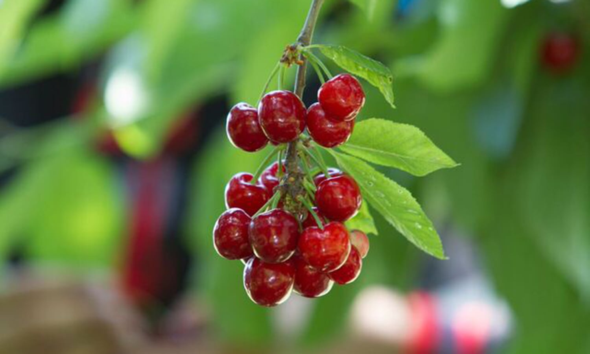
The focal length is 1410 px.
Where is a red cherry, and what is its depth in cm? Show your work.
Location: (273, 235)
Endpoints: (270, 262), (278, 209)
Apparent size = √((278 − 270)² + (262 − 209)²) = 54 px
Physical size ≈ 2.3 cm
Depth = focal length × physical size ÷ apparent size = 1410 × 2.3 ÷ 54 = 60.1 cm
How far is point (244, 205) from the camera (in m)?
0.624
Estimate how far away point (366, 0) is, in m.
0.662
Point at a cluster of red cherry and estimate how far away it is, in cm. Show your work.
Location: (278, 228)
Endpoints: (280, 303), (324, 83)
Apparent size = √((324 − 280)² + (303 − 83)²) = 224 px
Physical size ≈ 9.4 cm
Depth = focal length × physical size ÷ apparent size = 1410 × 9.4 ÷ 224 = 59.2 cm
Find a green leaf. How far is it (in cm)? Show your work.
Location: (396, 147)
Endpoints: (352, 134), (457, 164)
Apparent size = √((457 − 352)² + (164 − 134)²) = 109 px
Physical size ≈ 4.6 cm
Depth = focal length × physical size ÷ apparent size = 1410 × 4.6 ÷ 109 = 59.5 cm
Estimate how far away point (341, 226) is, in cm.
59.5
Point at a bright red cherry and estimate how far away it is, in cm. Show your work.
Location: (268, 281)
Endpoints: (244, 280), (293, 282)
Apparent size = √((293 − 244)² + (282 − 280)²) = 49 px
Physical size ≈ 2.1 cm
Depth = focal length × physical size ÷ apparent size = 1410 × 2.1 ÷ 49 = 60.4 cm
